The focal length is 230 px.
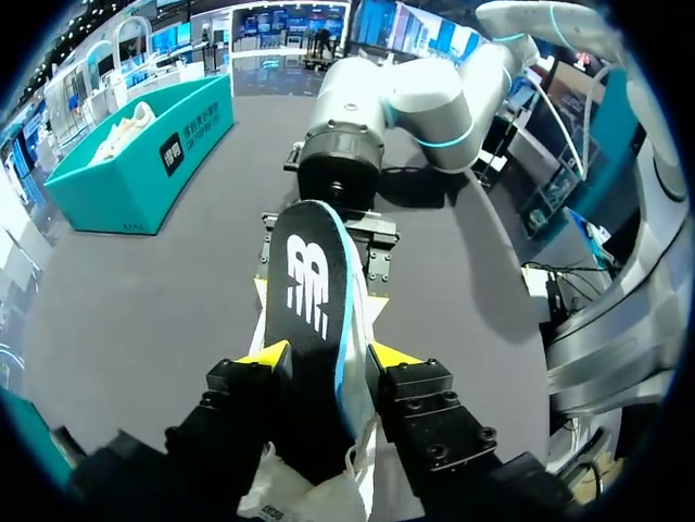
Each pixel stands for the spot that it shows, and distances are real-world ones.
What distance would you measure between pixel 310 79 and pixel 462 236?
15.539 feet

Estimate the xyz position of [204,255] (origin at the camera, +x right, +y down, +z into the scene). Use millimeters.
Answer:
(-172, -7, 258)

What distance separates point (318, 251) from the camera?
0.383 feet

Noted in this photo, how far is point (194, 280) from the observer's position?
0.778 ft

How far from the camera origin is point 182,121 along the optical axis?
25.6 centimetres

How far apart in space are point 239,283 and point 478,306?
0.307 metres

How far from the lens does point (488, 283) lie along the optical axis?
0.961 ft

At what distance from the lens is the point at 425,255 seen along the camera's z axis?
0.305 meters

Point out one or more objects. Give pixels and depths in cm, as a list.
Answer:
- insole (310, 283): 11.8 cm

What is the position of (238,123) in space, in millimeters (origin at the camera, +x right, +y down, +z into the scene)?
(-255, -344, 465)

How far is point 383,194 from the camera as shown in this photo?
365mm

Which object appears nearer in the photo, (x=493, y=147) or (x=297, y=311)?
(x=297, y=311)

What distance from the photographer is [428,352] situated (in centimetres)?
22.8

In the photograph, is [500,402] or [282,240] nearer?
[282,240]

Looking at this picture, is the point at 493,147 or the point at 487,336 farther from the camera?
the point at 493,147

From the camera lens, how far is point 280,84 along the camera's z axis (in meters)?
3.241

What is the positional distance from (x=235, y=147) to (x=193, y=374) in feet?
1.368

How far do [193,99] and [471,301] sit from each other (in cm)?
54.0
